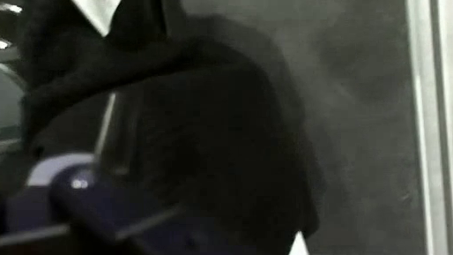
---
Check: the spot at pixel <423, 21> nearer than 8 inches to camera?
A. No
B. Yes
A. No
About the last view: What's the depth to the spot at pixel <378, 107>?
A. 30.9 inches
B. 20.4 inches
B. 20.4 inches
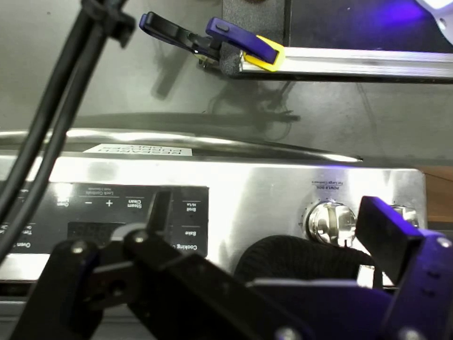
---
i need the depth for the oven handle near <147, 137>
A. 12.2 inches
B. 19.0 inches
B. 19.0 inches
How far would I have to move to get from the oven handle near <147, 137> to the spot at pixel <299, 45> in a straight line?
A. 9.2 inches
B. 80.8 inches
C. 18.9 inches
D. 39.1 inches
A. 9.2 inches
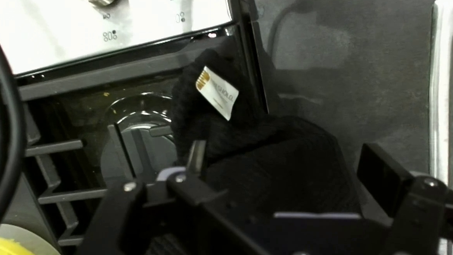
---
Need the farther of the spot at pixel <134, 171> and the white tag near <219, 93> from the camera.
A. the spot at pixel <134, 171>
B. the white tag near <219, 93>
A. the spot at pixel <134, 171>
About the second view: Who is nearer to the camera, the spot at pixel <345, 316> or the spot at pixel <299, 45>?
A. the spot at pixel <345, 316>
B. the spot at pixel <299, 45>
A. the spot at pixel <345, 316>
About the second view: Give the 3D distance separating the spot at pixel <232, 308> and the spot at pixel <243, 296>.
0.2 inches
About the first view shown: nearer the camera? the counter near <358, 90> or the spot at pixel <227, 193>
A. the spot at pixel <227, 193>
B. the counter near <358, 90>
A. the spot at pixel <227, 193>
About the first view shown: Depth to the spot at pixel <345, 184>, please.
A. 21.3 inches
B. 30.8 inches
A. 21.3 inches
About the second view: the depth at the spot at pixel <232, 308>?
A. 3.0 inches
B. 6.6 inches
A. 3.0 inches
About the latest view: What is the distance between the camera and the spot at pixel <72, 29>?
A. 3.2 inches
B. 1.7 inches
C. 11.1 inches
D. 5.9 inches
C. 11.1 inches
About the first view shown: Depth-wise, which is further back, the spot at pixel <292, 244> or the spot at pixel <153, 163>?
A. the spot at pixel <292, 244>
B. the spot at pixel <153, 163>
A. the spot at pixel <292, 244>
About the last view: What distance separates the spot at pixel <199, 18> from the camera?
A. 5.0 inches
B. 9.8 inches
B. 9.8 inches
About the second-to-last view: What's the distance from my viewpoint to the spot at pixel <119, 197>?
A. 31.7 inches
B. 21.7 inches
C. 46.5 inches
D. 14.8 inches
D. 14.8 inches
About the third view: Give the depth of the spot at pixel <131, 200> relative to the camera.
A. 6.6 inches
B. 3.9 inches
B. 3.9 inches
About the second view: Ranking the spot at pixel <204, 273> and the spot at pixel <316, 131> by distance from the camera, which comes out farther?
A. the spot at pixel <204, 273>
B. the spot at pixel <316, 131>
B. the spot at pixel <316, 131>
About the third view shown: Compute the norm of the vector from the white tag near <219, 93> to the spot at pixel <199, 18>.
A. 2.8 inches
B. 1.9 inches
A. 2.8 inches
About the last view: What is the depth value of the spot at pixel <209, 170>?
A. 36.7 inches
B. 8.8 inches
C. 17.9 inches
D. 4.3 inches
B. 8.8 inches
